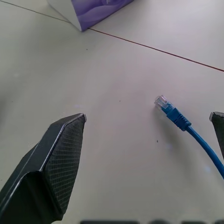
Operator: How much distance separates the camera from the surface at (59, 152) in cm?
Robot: 6.9 centimetres
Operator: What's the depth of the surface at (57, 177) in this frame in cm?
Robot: 6.6 centimetres
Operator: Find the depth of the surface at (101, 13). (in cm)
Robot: 27.2 centimetres
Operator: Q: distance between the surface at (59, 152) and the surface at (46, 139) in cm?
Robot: 0.7 centimetres
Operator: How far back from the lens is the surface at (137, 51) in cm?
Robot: 22.9 centimetres
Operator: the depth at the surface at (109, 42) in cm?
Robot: 24.7 centimetres
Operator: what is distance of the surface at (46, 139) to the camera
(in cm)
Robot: 7.0 centimetres
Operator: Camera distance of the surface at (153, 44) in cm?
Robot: 23.5 centimetres
